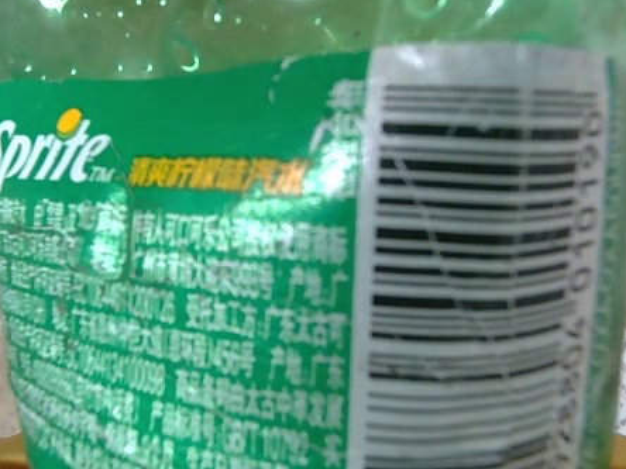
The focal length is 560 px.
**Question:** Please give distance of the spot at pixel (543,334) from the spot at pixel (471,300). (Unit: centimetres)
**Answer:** 0.8 centimetres

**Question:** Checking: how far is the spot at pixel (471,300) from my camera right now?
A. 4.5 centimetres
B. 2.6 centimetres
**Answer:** A.

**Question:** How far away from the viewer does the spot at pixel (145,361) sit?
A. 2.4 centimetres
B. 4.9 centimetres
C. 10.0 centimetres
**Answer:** B.

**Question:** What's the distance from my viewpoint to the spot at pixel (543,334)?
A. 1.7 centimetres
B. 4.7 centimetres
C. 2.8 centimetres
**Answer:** B.

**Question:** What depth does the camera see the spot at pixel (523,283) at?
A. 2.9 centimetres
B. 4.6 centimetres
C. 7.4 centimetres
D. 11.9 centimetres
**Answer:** B.

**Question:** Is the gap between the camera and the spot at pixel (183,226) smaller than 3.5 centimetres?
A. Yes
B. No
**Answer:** B.

